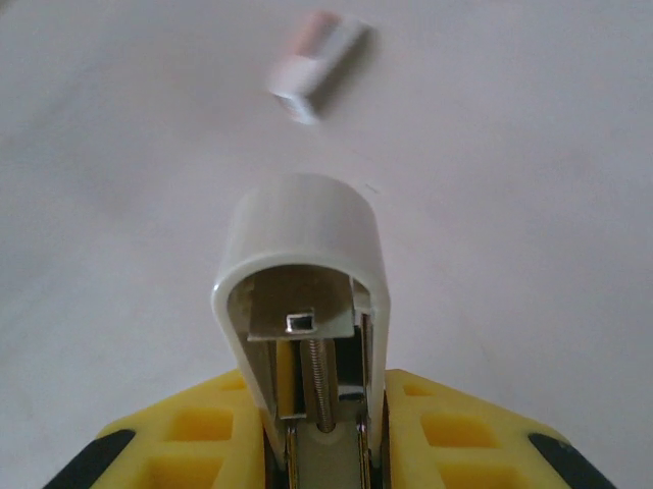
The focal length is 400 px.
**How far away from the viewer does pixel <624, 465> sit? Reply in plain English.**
Roughly 5.6 inches.

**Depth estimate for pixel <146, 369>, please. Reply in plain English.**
I'd estimate 8.8 inches.

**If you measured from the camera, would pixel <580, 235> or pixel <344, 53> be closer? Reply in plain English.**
pixel <580, 235>

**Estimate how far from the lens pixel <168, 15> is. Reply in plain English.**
Approximately 12.6 inches.

